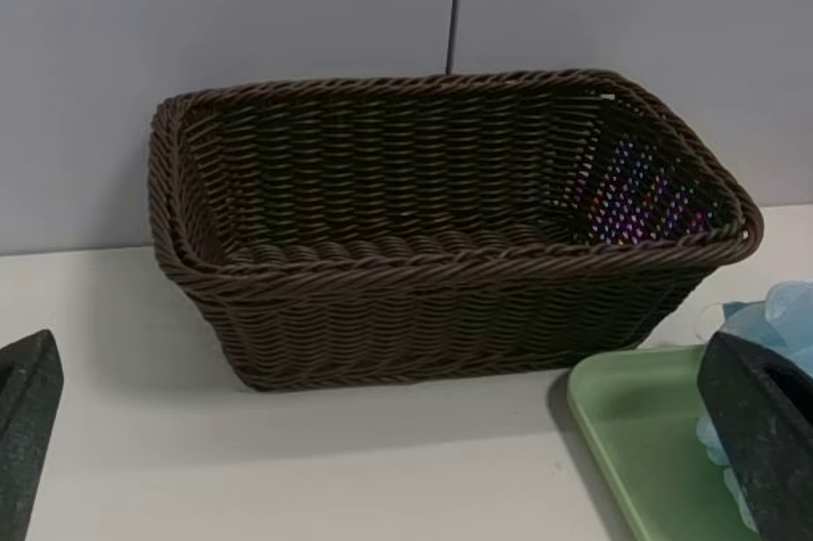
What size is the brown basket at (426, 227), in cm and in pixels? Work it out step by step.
Real span: about 29.1 cm
Opposite edges: (154, 243), (753, 204)
Span in pixels = sqrt((753 - 154)^2 + (243 - 204)^2) = 600 px
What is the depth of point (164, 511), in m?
0.409
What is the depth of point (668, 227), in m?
0.475
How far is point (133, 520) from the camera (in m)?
0.405
